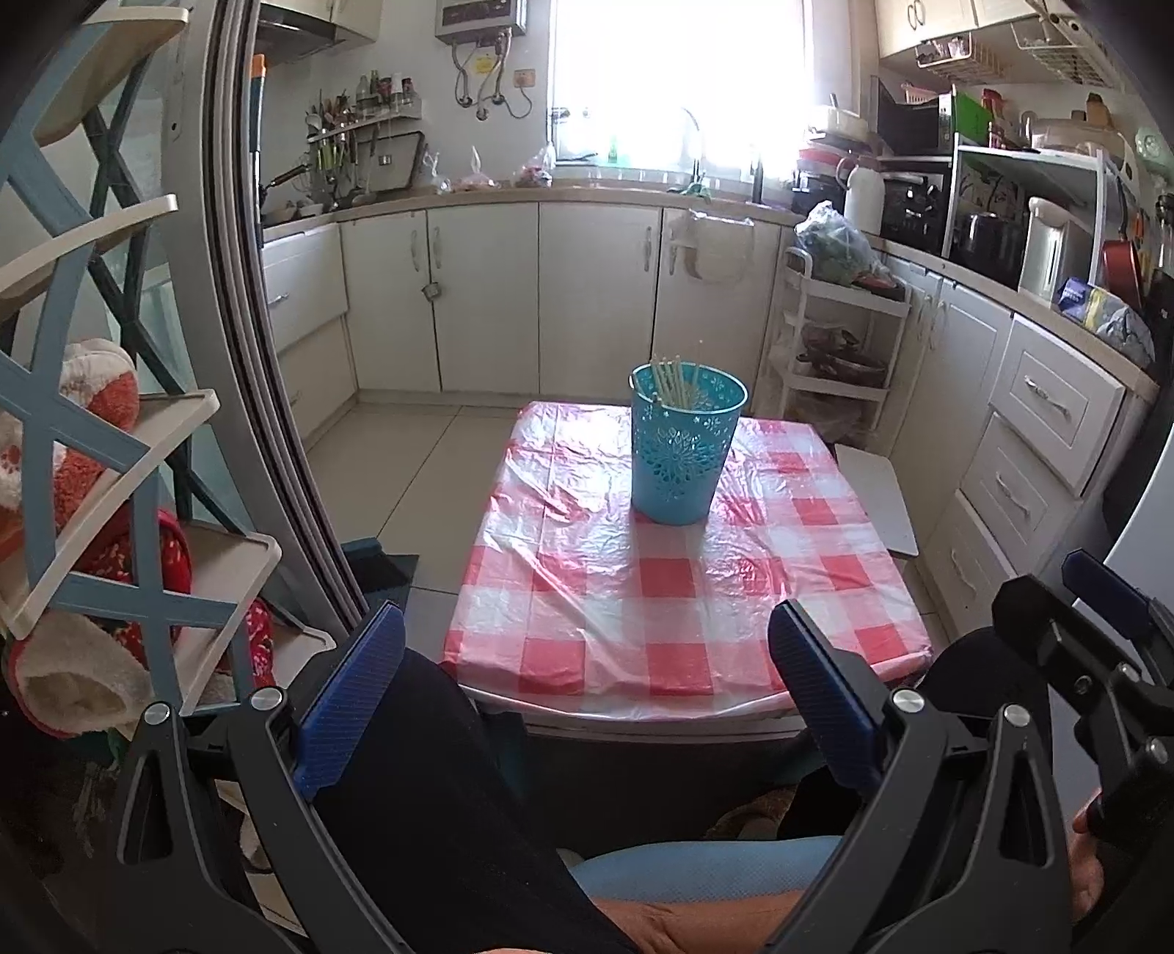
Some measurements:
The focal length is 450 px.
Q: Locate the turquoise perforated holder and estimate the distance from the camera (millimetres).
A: (683, 442), 448mm
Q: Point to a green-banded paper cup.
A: Can't see any green-banded paper cup.
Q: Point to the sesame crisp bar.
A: Not visible.
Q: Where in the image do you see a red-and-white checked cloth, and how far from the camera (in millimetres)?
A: (610, 588), 441mm
